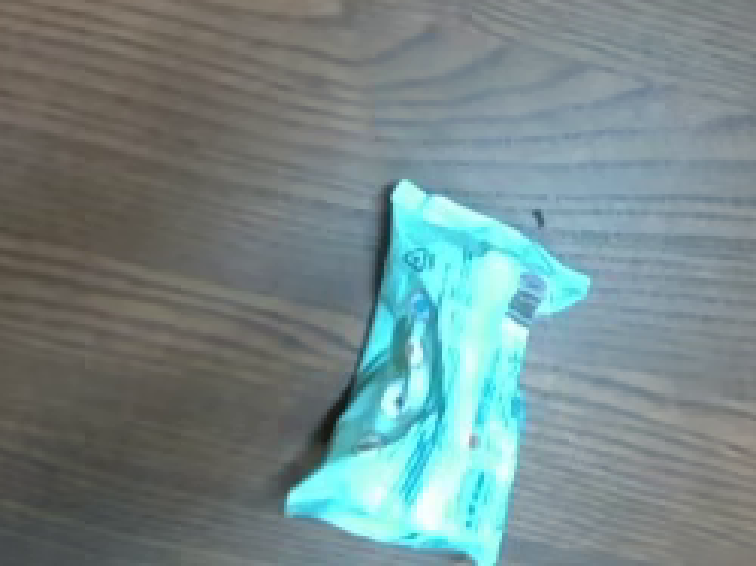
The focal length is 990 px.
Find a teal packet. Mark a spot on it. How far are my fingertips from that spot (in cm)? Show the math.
Where the fingertips would meet: at (468, 542), depth ~ 9.5 cm
Teal packet: at (406, 488), depth ~ 34.8 cm
Forward = object depth - fingertip depth = 34.8 - 9.5 = 25.3 cm
Right of the fingertips ~ -2.5 cm
Down from the fingertips ~ 7.0 cm
Distance = sqrt(forward**2 + right**2 + down**2) = sqrt(25.3**2 + (-2.5)**2 + 7.0**2) = 26.4 cm
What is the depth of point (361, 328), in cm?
38.2
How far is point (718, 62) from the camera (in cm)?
41.9
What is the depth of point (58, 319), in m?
0.362
